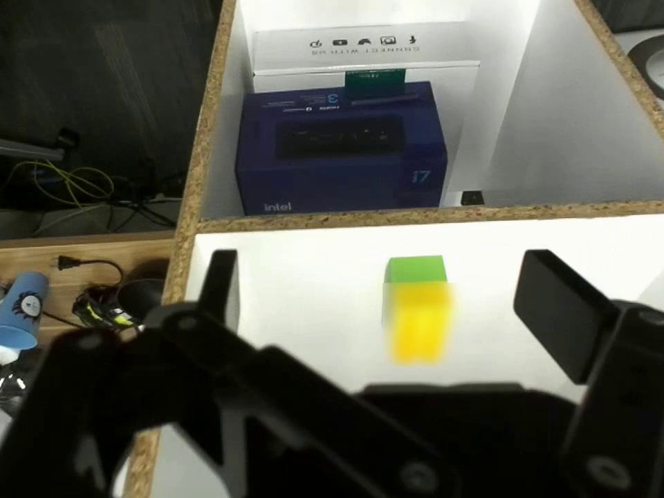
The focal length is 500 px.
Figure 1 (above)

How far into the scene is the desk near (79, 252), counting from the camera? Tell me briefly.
I'd estimate 35.8 inches.
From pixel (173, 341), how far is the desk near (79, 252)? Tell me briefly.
Approximately 36.0 inches.
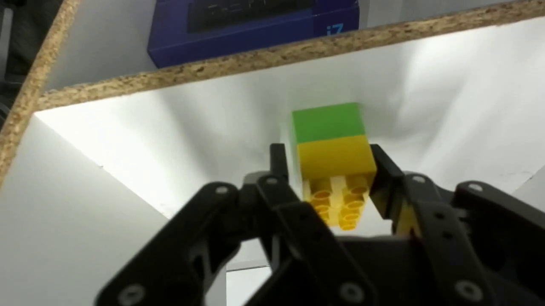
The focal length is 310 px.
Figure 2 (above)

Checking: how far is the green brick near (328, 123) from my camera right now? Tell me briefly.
Somewhere near 6.0 inches.
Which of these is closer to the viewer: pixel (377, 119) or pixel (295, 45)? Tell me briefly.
Looks like pixel (295, 45).
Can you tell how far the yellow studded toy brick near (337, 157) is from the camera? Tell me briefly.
Estimated at 5.7 inches.
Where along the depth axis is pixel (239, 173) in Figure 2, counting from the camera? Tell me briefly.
It's about 7.6 inches away.
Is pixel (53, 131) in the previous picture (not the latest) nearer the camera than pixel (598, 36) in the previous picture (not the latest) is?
No.
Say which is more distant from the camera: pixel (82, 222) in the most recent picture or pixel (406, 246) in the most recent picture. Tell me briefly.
My answer is pixel (82, 222) in the most recent picture.
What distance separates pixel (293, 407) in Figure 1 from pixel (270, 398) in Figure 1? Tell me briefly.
I get 0.2 inches.
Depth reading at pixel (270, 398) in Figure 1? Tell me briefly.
Looks like 3.3 inches.
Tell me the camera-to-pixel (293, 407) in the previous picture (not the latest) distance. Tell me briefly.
3.3 inches, roughly.
